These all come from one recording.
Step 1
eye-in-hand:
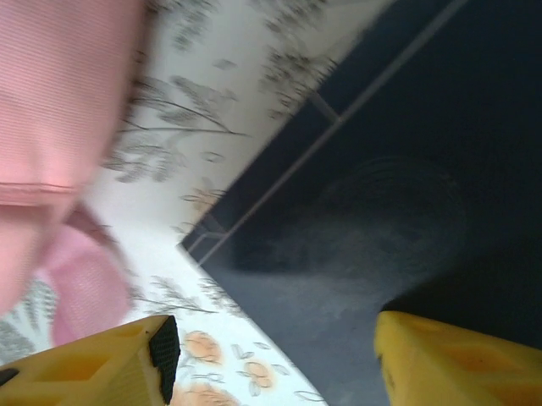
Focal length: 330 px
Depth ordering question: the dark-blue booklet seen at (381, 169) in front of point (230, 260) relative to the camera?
Yes
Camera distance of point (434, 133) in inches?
Roughly 2.9 inches
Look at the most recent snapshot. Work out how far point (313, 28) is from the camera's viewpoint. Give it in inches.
Roughly 3.0 inches
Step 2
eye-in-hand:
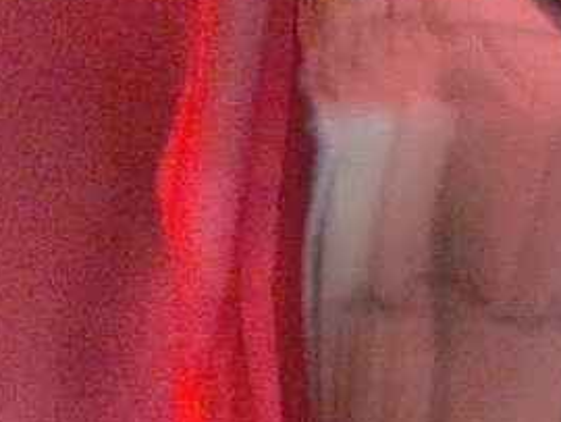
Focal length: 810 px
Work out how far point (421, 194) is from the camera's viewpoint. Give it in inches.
Roughly 2.6 inches
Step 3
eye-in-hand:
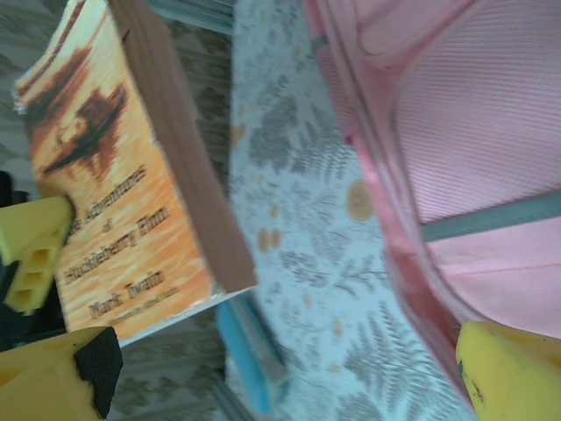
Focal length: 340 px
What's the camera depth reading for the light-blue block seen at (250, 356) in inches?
Roughly 17.4 inches
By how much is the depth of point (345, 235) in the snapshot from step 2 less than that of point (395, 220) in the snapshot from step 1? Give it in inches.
0.8 inches
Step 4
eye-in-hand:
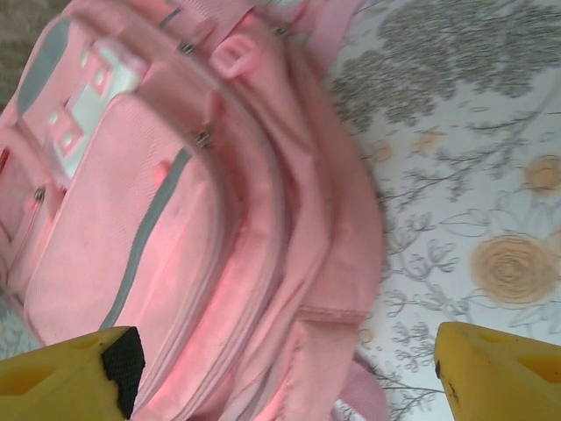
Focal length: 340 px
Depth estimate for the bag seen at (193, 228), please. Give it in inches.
Roughly 7.4 inches
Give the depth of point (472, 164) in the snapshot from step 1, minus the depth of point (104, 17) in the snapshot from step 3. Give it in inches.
-3.6 inches
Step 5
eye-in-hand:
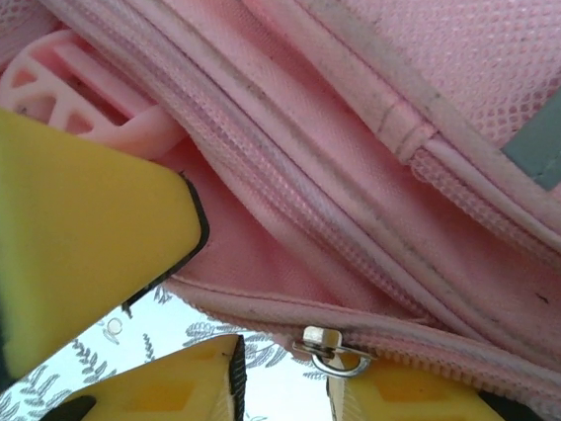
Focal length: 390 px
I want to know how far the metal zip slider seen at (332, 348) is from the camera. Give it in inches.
Roughly 2.9 inches
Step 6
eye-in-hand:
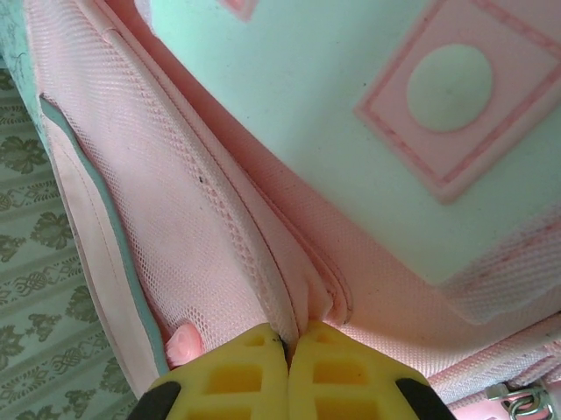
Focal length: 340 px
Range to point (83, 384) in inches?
Roughly 22.5 inches
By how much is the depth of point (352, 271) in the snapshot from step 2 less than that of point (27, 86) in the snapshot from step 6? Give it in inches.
16.9 inches
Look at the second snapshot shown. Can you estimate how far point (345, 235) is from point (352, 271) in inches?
Roughly 0.1 inches
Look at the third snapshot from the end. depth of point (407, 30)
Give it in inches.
Roughly 9.2 inches
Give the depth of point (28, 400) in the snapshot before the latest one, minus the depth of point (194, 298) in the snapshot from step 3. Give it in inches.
1.7 inches
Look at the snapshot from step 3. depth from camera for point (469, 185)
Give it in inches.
Roughly 6.0 inches
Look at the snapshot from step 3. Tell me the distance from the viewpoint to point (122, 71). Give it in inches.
Roughly 6.3 inches
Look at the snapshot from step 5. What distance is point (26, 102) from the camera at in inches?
Roughly 3.6 inches
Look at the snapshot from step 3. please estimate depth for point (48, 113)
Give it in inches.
Roughly 7.8 inches
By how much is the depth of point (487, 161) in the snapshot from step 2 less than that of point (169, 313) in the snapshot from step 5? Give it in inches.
4.3 inches
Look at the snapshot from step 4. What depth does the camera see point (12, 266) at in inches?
Roughly 12.5 inches
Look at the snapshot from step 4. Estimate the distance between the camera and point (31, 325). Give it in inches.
Roughly 11.2 inches
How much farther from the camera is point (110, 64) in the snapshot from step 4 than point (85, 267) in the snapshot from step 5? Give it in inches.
8.2 inches
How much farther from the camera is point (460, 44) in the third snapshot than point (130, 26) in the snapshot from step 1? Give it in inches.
2.8 inches
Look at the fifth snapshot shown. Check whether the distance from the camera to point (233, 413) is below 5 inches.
Yes
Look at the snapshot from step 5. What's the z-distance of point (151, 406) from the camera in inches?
Roughly 2.5 inches
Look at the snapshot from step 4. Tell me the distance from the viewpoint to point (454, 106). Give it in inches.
Roughly 8.4 inches
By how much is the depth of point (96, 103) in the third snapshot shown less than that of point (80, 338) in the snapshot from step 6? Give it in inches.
16.0 inches
